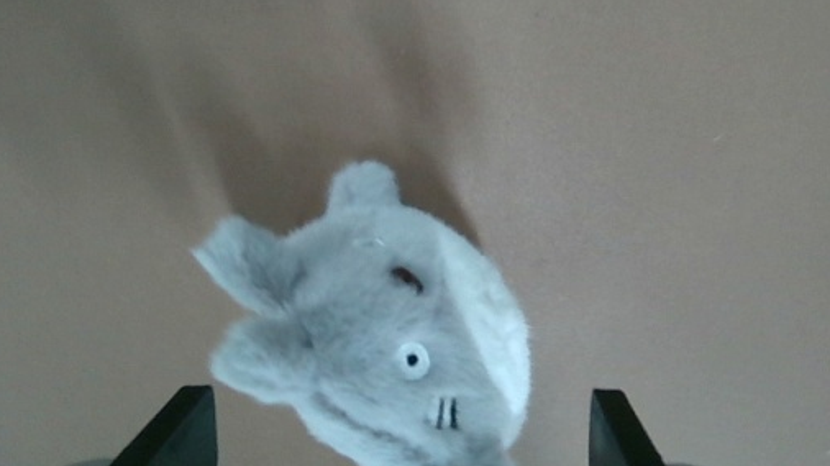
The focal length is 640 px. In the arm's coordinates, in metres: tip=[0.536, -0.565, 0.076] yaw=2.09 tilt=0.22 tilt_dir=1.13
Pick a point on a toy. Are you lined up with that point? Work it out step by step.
Toy: pixel (381, 340)
Where the gripper would land: (401, 407)
Error right in the image ~ -0.005 m
Error up in the image ~ 0.018 m
Image right, in the arm's axes = (cos(yaw), sin(yaw)) = (cos(2.09), sin(2.09)) = (-0.496, 0.868)
Image up, in the arm's axes = (-sin(yaw), cos(yaw)) = (-0.868, -0.496)
Move = error right * image right + error up * image up = -0.005 * (-0.496, 0.868) + 0.018 * (-0.868, -0.496) = (-0.013, -0.013) m
Target = tip + move = (0.536, -0.565) + (-0.013, -0.013) = (0.523, -0.578) m
Distance to move = sqrt((-0.013)**2 + (-0.013)**2) = 0.018 m
Lined up (within 0.02 m)? 0.018 < 0.02, so yes
